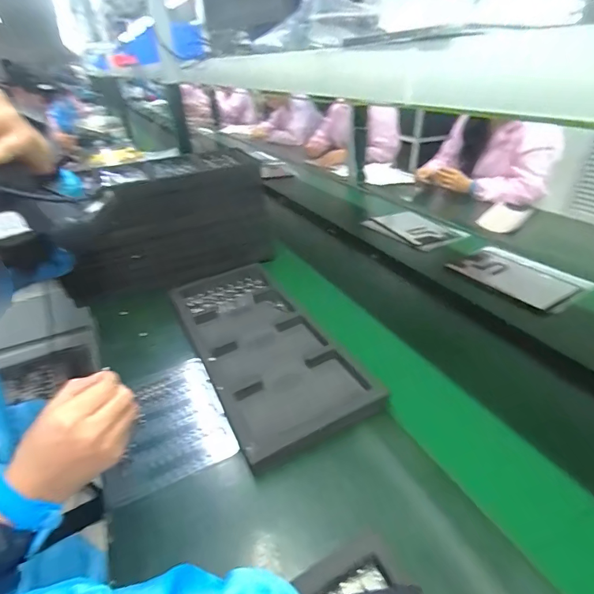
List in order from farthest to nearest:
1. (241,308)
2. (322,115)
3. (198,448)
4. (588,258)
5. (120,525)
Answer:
(322,115) → (588,258) → (241,308) → (198,448) → (120,525)

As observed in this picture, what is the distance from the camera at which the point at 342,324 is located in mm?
764

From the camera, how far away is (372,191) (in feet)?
5.29

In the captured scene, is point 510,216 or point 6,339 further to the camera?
point 510,216

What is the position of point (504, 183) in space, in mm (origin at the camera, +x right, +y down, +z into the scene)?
(758, -413, 1352)

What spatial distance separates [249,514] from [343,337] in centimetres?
37.4

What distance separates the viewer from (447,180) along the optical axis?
4.610 ft

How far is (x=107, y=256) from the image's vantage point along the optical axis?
82.5 cm

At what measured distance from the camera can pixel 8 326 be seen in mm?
999

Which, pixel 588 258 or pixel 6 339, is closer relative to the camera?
pixel 6 339

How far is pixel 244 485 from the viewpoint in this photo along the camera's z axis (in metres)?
0.47

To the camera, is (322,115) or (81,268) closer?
(81,268)

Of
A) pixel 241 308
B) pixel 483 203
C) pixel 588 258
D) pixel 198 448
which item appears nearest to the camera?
pixel 198 448

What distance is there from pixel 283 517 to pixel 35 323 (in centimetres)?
94.3

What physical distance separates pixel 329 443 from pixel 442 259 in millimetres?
662

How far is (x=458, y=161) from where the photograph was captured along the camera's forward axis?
163.3 centimetres

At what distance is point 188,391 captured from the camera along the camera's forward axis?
24.21 inches

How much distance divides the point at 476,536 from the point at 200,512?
31.5 cm

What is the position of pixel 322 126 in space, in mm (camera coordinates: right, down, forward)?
(162, -1078, 2336)

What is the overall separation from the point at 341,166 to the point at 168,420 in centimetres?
161.1

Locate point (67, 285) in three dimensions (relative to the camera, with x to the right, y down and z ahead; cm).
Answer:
(-50.5, -2.6, 81.5)

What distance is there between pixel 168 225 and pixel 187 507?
600 mm

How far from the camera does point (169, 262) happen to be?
896mm
